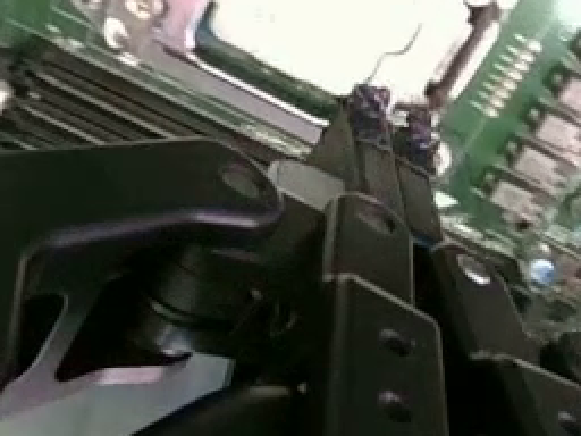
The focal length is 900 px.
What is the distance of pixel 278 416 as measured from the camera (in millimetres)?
85

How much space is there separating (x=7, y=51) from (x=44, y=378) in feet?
0.428

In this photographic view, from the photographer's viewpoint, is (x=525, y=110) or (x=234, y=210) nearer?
(x=234, y=210)

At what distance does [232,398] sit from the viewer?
0.282 ft

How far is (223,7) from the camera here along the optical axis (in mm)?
206

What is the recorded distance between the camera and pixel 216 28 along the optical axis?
20.9 centimetres

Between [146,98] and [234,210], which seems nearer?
[234,210]

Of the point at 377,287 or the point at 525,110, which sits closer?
the point at 377,287

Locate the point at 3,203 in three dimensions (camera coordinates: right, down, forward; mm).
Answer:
(-28, -1, 88)

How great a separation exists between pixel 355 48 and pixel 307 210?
0.094 meters

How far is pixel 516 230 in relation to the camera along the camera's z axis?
242 mm

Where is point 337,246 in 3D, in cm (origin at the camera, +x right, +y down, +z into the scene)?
(0.6, 0.3, 11.0)

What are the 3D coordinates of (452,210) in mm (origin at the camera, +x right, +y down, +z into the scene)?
(43, -2, 239)

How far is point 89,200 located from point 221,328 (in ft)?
0.082

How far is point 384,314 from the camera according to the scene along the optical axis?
9.6 centimetres

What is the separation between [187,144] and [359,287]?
1.21 inches

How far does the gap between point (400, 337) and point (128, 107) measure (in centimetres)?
14.7

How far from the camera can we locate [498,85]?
22.2 cm

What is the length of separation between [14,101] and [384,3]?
9.0 centimetres

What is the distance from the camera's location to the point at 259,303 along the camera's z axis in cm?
11.1

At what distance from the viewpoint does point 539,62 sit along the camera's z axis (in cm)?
21.8
